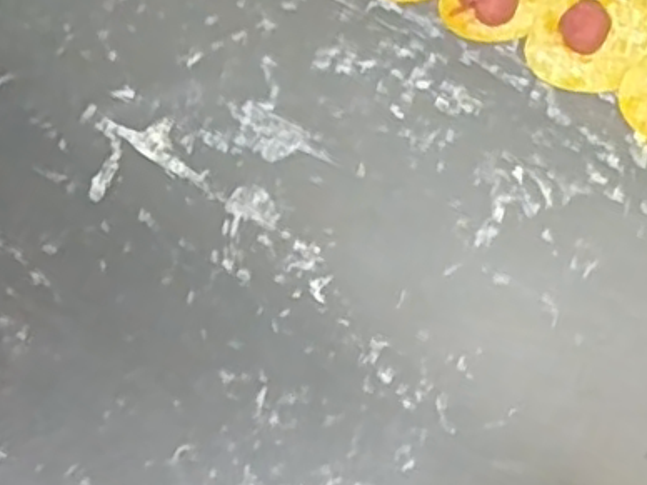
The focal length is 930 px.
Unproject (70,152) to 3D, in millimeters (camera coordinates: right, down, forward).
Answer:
(-163, -58, 644)

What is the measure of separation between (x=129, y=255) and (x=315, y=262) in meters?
0.118

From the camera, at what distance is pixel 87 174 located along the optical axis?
25.07 inches

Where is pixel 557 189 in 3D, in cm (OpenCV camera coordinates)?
(14.8, -3.4, 57.8)

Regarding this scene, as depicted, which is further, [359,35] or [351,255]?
[359,35]

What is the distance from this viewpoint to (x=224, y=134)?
63.6cm

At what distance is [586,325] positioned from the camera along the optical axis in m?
0.533

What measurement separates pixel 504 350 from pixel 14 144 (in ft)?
1.167

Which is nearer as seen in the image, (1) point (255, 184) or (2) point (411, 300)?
(2) point (411, 300)

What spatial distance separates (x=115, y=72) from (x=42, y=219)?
0.387 ft

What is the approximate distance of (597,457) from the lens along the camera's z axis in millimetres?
500

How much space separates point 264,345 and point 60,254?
14.8 cm

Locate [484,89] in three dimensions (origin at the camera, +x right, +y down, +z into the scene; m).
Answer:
(0.109, -0.103, 0.624)

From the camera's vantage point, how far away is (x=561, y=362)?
1.722 feet

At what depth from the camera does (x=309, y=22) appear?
67.0 cm

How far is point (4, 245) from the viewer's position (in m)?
0.625

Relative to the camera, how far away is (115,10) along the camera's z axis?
0.698 m

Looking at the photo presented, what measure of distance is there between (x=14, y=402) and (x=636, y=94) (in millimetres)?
433

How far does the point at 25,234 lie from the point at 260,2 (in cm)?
22.8

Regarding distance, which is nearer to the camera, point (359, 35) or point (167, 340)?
point (167, 340)

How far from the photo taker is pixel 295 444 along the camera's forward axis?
53.3cm
